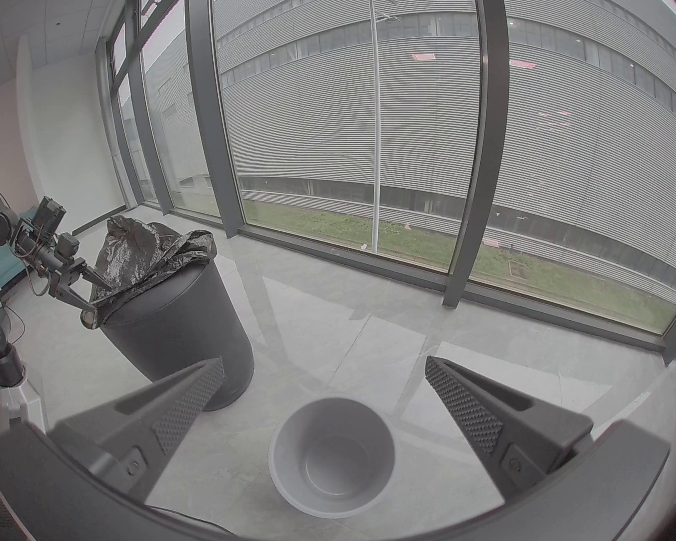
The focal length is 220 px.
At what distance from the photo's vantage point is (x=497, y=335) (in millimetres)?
764

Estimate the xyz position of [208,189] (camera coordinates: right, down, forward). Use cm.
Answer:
(-103.1, -64.1, 147.1)

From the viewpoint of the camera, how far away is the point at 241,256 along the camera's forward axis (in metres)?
1.251

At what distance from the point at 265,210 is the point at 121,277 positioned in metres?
1.077

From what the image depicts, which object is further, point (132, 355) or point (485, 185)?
point (485, 185)

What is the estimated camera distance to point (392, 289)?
101.5 cm

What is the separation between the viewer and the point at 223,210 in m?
1.337

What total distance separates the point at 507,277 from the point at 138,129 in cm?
324.0

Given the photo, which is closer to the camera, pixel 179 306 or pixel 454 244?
pixel 179 306

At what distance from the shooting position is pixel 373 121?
749 millimetres

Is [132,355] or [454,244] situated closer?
[132,355]

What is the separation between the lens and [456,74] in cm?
51.9

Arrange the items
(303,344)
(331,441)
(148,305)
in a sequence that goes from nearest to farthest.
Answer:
(148,305) → (331,441) → (303,344)

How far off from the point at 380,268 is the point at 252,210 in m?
0.950

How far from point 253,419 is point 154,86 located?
8.700 ft

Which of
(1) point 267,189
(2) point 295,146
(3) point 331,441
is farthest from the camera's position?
(1) point 267,189

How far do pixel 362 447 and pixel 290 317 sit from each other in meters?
0.555

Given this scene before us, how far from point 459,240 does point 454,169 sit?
277 millimetres

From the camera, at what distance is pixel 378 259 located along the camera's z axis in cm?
112.3

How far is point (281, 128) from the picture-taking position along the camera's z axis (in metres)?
0.941

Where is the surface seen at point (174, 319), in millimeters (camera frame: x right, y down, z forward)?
(-311, 100, 345)

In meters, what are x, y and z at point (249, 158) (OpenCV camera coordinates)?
(-0.536, -0.677, 1.142)

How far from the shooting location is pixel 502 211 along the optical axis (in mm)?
699
